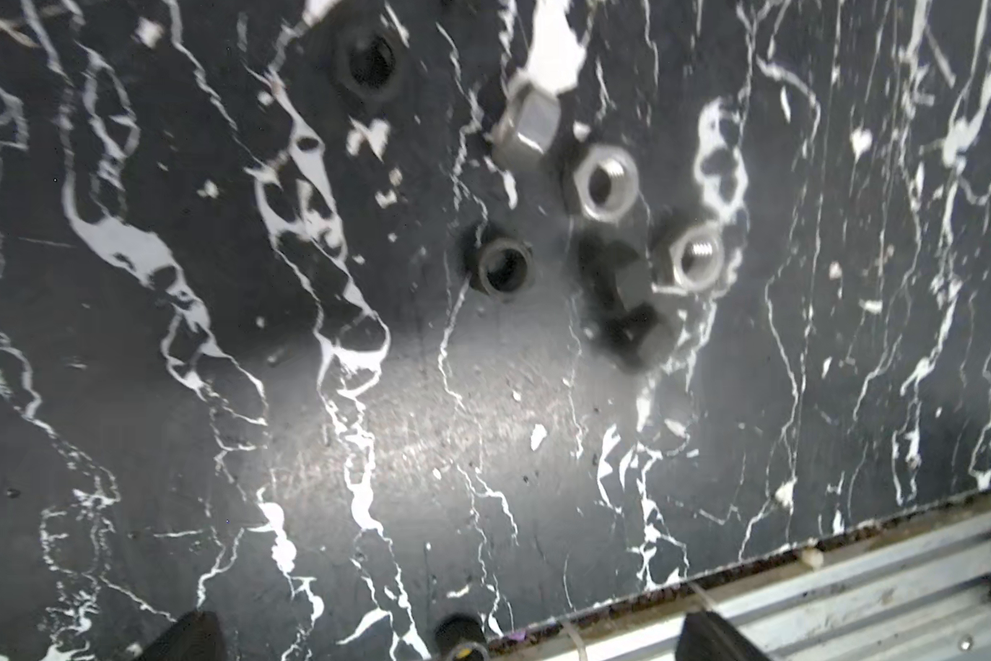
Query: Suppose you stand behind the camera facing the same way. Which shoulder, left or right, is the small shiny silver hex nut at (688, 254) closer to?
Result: right
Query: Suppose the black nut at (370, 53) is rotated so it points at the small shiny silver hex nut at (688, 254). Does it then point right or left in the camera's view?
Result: right
